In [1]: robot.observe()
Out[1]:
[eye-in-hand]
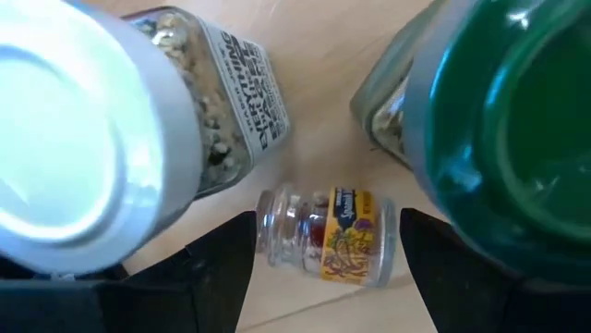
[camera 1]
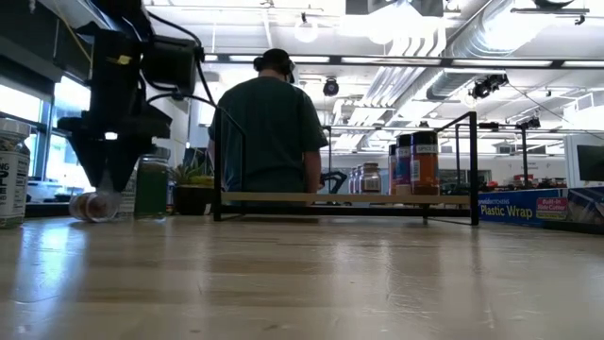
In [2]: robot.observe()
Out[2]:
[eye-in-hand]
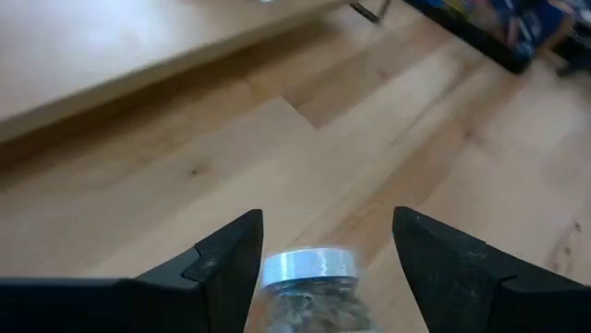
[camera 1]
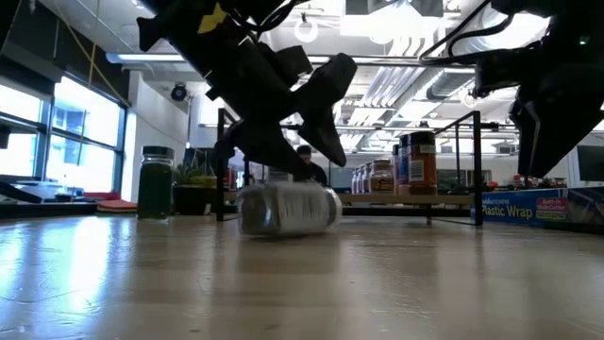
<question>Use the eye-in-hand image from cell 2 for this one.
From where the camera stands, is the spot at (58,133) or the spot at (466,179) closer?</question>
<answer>spot at (58,133)</answer>
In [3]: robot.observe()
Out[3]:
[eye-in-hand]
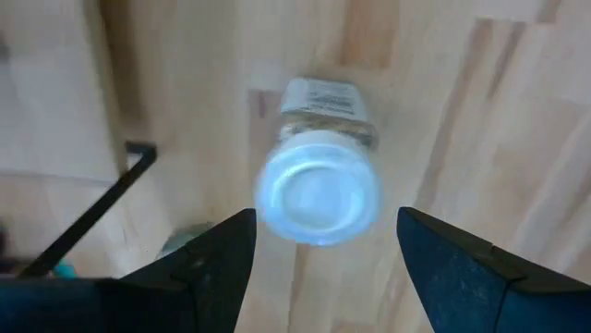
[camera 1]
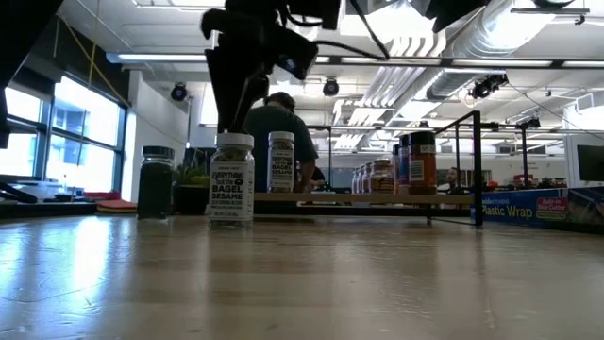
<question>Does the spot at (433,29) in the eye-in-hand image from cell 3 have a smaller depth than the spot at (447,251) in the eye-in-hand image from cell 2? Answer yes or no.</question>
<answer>No</answer>
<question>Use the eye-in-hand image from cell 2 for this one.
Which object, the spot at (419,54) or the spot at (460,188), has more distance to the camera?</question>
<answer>spot at (419,54)</answer>
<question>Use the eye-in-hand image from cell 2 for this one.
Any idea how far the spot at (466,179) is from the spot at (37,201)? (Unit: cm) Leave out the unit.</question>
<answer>27</answer>
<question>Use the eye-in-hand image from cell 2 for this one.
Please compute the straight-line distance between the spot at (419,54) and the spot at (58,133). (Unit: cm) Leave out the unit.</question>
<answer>31</answer>
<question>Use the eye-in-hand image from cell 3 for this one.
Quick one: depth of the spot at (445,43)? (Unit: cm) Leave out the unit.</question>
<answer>18</answer>
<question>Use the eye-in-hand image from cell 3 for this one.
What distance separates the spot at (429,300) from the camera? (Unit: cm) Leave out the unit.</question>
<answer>8</answer>
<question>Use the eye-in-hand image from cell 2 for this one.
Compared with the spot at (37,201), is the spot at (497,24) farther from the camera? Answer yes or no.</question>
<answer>Yes</answer>
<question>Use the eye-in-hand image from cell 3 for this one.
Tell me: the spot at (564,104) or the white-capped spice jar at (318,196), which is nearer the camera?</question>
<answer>white-capped spice jar at (318,196)</answer>
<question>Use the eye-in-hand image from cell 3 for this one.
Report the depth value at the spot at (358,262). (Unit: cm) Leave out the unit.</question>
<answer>27</answer>
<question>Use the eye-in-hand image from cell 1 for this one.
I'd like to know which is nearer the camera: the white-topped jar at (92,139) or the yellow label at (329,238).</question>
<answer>white-topped jar</answer>
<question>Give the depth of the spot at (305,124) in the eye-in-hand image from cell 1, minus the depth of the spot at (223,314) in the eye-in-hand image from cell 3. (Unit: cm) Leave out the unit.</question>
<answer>7</answer>
